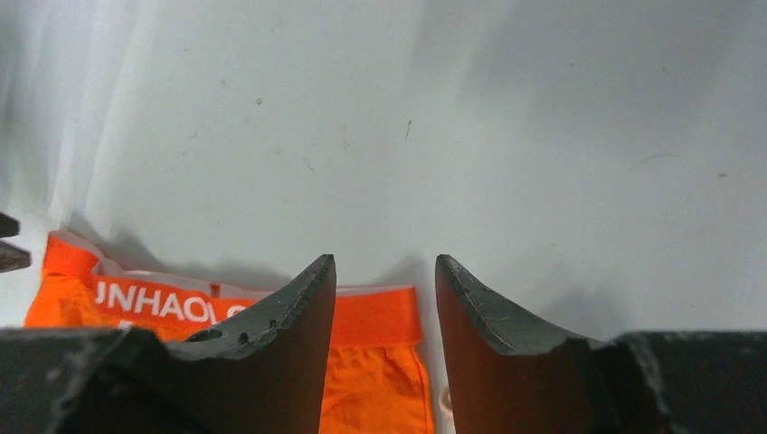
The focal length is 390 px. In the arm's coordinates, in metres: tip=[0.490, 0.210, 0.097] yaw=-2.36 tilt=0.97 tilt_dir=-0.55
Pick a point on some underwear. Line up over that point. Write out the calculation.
Underwear: at (94, 294)
Where the gripper would land: (428, 255)
Offset right in the image ≈ -0.244 m
Offset up in the image ≈ -0.033 m
Image right, in the arm's axes = (cos(yaw), sin(yaw)) = (cos(-2.36), sin(-2.36)) = (-0.710, -0.704)
Image up, in the arm's axes = (-sin(yaw), cos(yaw)) = (0.704, -0.710)
Move = offset right · image right + offset up · image up = -0.244 · (-0.710, -0.704) + (-0.033) · (0.704, -0.710) = (0.150, 0.195) m
Goal = tip + move = (0.490, 0.210) + (0.150, 0.195) = (0.640, 0.405) m
Distance to move = √(0.150² + 0.195²) = 0.246 m
Lined up before the move (within 0.02 m)? 0.246 ≥ 0.02, so no
